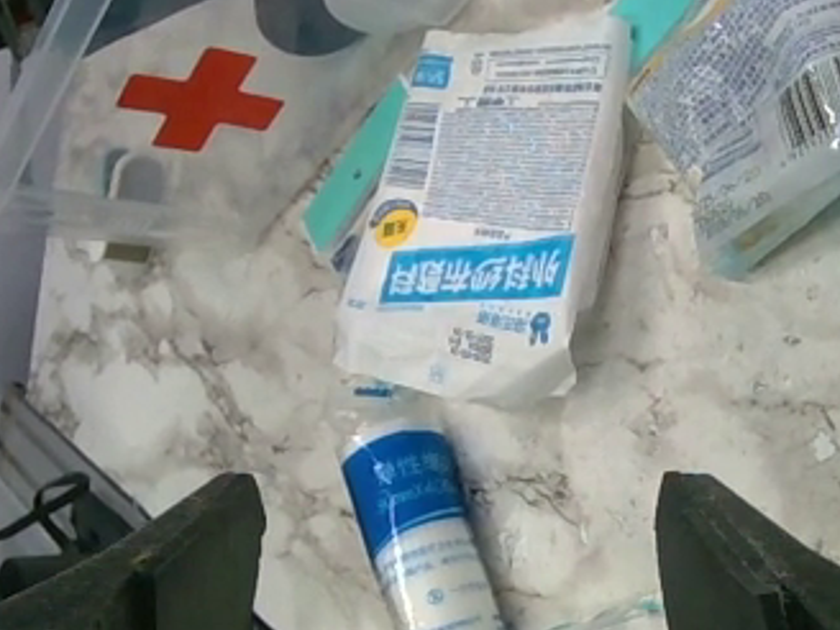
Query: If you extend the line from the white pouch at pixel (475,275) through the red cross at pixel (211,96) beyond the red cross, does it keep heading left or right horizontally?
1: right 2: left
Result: 2
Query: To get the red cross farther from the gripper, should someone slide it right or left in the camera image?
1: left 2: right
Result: 1
